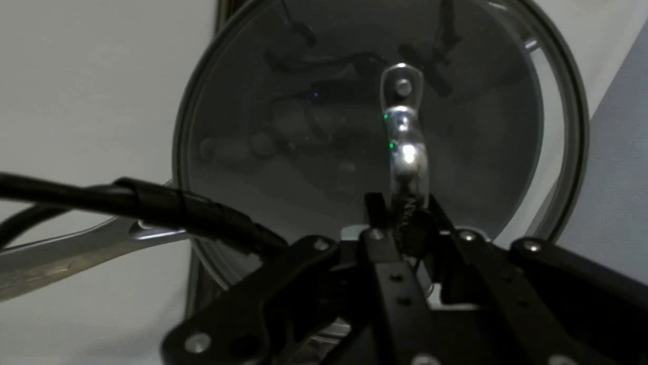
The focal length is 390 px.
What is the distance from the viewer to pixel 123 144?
29.0 centimetres

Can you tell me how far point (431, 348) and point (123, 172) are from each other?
0.29 m

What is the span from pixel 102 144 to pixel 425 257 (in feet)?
0.82

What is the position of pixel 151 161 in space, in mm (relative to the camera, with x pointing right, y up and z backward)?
(-131, 16, -298)

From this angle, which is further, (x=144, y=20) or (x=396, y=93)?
(x=144, y=20)

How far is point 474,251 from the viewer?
0.392 feet

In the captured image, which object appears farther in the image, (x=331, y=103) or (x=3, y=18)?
(x=3, y=18)

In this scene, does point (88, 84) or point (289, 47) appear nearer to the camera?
point (289, 47)

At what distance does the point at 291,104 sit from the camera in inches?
8.23

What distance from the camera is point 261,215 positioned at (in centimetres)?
23.1

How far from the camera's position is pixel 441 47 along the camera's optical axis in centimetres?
19.6

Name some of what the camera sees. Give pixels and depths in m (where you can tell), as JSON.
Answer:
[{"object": "lid", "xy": [307, 167], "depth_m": 0.220}, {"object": "black wrapped cable", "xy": [165, 204]}]

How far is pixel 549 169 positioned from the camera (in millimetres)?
339

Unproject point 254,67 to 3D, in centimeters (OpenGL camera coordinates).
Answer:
(-3.6, 6.0, -20.2)

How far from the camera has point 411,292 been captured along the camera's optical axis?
0.303 feet

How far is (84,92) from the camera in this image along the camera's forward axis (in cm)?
27.0

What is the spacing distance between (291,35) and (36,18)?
17.5cm

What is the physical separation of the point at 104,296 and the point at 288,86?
28.1cm
